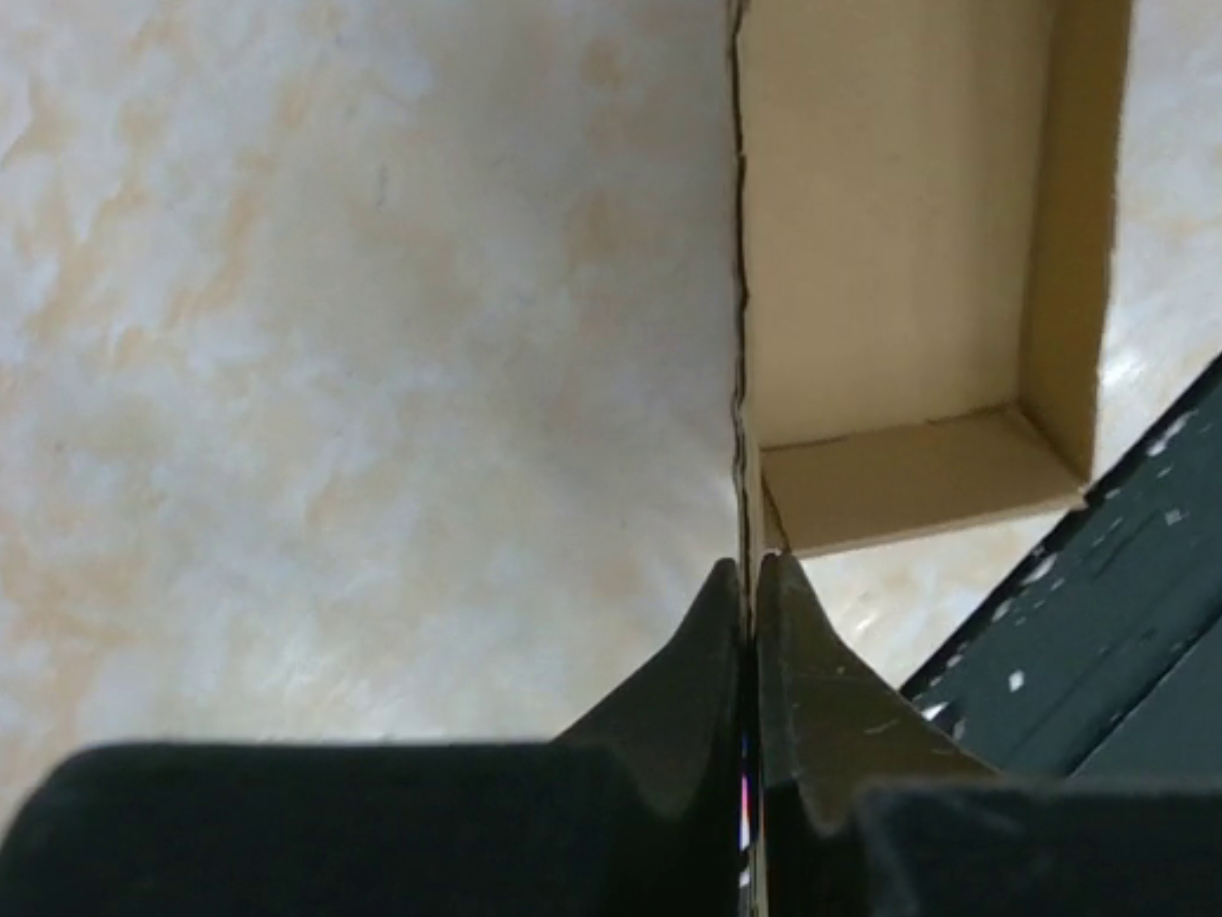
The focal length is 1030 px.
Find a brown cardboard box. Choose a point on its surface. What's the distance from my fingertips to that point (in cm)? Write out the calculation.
Where the fingertips would meet: at (759, 580), depth ~ 14.9 cm
Brown cardboard box: at (932, 20), depth ~ 30.5 cm
Forward = object depth - fingertip depth = 30.5 - 14.9 = 15.6 cm
Right of the fingertips ~ 5.2 cm
Down from the fingertips ~ -14.7 cm
Straight-line distance = sqrt(forward**2 + right**2 + down**2) = sqrt(15.6**2 + 5.2**2 + (-14.7)**2) = 22.1 cm
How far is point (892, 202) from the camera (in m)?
0.316
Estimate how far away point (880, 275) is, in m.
0.320
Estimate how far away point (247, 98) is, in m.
0.287
